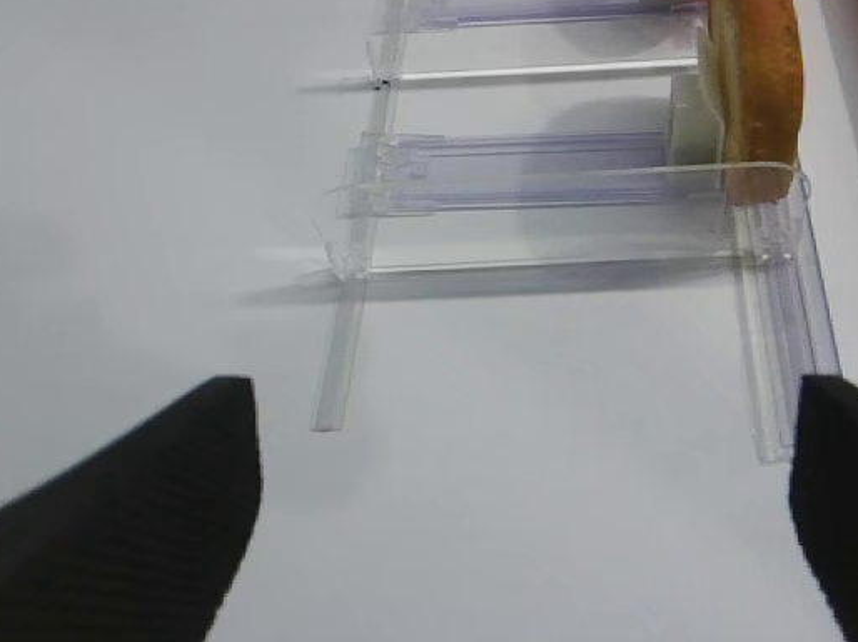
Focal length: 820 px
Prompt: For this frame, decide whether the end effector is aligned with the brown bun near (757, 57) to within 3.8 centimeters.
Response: Nope.

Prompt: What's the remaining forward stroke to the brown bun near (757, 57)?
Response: In the pointing direction, the distance still to close between the jaws and the brown bun near (757, 57) is 15.7 centimeters.

